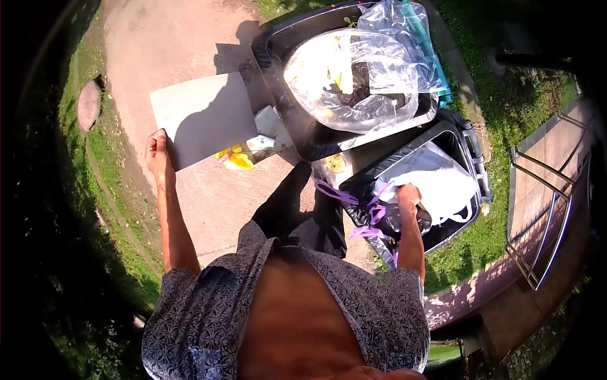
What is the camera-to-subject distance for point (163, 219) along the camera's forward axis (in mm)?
361

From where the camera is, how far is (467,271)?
1.700 metres

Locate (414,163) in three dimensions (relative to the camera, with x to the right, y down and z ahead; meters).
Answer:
(0.338, -0.082, 0.545)

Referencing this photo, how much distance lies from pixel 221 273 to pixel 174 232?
0.187m

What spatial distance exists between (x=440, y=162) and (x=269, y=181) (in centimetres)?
122.4

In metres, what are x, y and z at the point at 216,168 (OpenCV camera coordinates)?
(-0.759, -0.178, 1.496)

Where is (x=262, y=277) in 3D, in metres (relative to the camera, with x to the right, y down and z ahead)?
(-0.072, 0.140, 0.283)

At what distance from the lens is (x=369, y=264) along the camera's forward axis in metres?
1.761

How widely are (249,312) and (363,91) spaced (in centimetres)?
63.8

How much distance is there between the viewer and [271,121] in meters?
1.290

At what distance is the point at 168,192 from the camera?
373 mm

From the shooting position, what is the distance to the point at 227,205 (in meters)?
1.620

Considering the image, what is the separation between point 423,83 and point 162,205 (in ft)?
2.589

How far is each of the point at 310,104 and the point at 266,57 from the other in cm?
21.1

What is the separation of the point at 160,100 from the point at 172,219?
305 millimetres

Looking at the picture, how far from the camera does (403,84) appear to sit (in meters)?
0.487

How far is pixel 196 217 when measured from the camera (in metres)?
1.764

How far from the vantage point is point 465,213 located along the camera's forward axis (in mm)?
514
